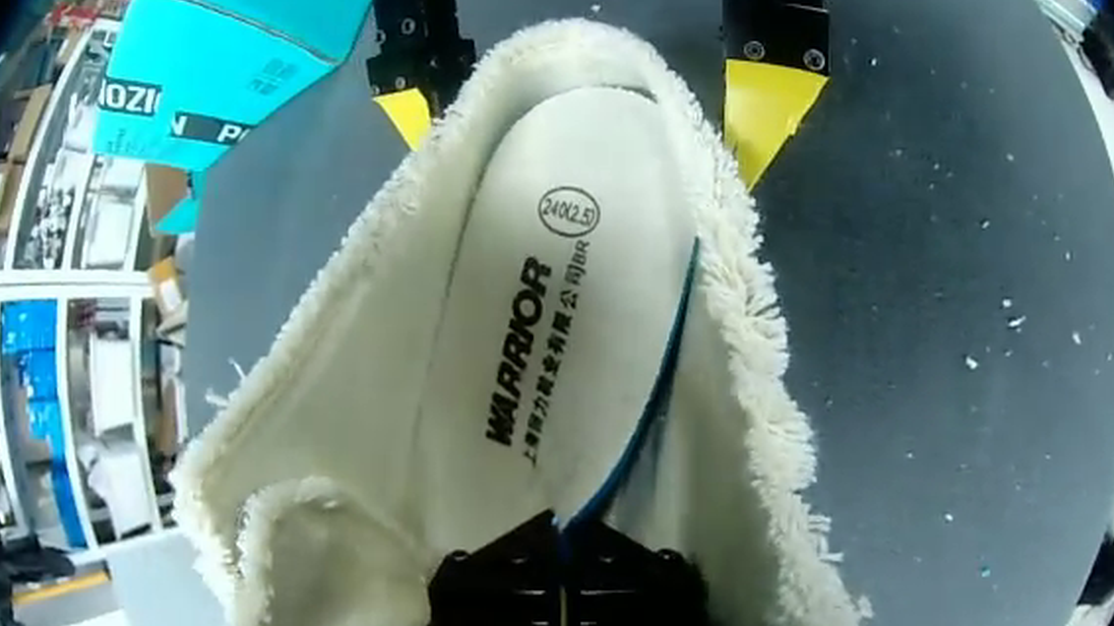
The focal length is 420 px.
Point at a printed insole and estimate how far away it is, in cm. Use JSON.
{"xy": [573, 266], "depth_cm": 9.4}
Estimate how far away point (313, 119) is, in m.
0.190
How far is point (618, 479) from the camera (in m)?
0.098
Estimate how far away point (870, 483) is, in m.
0.094
